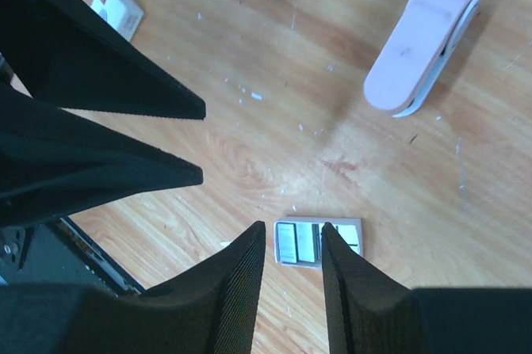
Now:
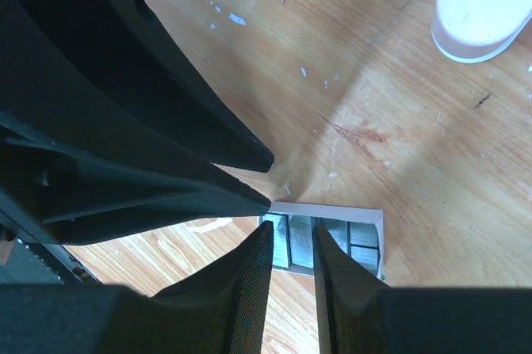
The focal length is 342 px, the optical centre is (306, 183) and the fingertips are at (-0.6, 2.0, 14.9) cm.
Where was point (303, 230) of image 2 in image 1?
[306, 233]
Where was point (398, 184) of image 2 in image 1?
[367, 198]
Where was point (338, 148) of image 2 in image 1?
[326, 176]
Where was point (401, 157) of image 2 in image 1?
[368, 179]
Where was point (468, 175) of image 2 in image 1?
[411, 188]
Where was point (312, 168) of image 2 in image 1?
[310, 191]
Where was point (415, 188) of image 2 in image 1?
[379, 200]
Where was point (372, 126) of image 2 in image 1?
[346, 159]
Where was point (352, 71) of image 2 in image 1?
[331, 125]
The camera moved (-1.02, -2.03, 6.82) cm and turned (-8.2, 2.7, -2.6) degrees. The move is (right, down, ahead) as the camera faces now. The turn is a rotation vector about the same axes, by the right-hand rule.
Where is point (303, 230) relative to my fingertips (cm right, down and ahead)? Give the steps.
Match in image 1: (306, 233)
Lens distortion: small
With the camera's turn undone = (306, 233) rotated by (8.2, -2.7, 2.6) degrees = (289, 183)
Parallax in y = 183 − 230 = -47 px
Pixels from centre = 183 − 183 = 0 px
Depth = (focal length × move down − pixels from centre × move ahead) / parallax = (342 × (-2.03) − 0 × 6.82) / (-47) = (-694.26 − 0) / (-47) = -694.26 / (-47) = 14.8 cm
Right of the camera = (x − centre x) × depth / focal length = (303 − 306) × 14.8 / 342 = -0.1 cm
Down from the camera = (y − centre y) × depth / focal length = (230 − 183) × 14.8 / 342 = 2.0 cm
From the fingertips = (right, down, depth) − fingertips = (-0.1, 2.0, 14.8) − (-0.6, 2.0, 14.9) = (0.5, 0.0, -0.1) cm
Between the fingers? yes
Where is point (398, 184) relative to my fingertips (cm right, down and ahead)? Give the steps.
Match in image 1: (367, 198)
Lens distortion: small
With the camera's turn undone = (367, 198) rotated by (8.2, -2.7, 2.6) degrees = (351, 151)
Parallax in x = 351 − 398 = -47 px
Pixels from centre = 351 − 306 = 45 px
Depth = (focal length × move right − pixels from centre × move ahead) / parallax = (342 × (-1.02) − 45 × 6.82) / (-47) = (-348.84 − 306.9) / (-47) = -655.74 / (-47) = 14.0 cm
Right of the camera = (x − centre x) × depth / focal length = (398 − 306) × 14.0 / 342 = 3.8 cm
Down from the camera = (y − centre y) × depth / focal length = (184 − 183) × 14.0 / 342 = 0.0 cm
From the fingertips = (right, down, depth) − fingertips = (3.8, 0.0, 14.0) − (-0.6, 2.0, 14.9) = (4.4, -2.0, -0.9) cm
Between the fingers? no
